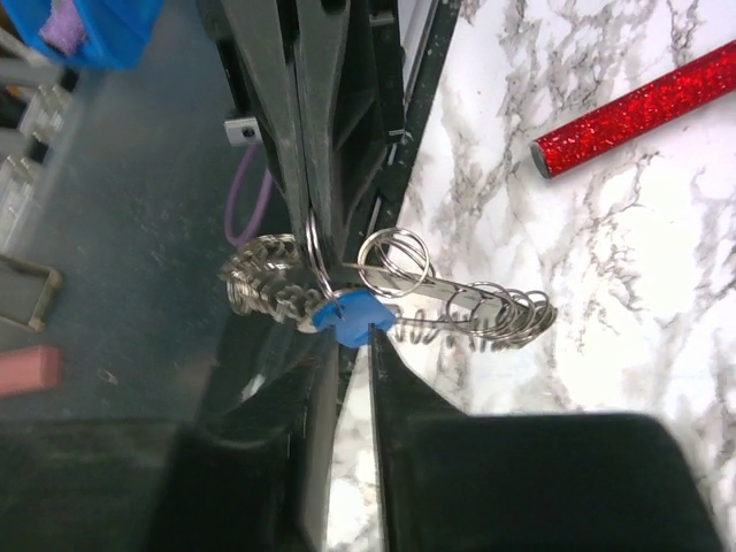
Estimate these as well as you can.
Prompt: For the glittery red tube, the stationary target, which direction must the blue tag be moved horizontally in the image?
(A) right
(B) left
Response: (A) right

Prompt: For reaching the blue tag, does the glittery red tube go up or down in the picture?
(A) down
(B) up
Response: (A) down

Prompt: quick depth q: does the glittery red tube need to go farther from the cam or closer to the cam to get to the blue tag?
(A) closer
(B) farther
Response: (A) closer

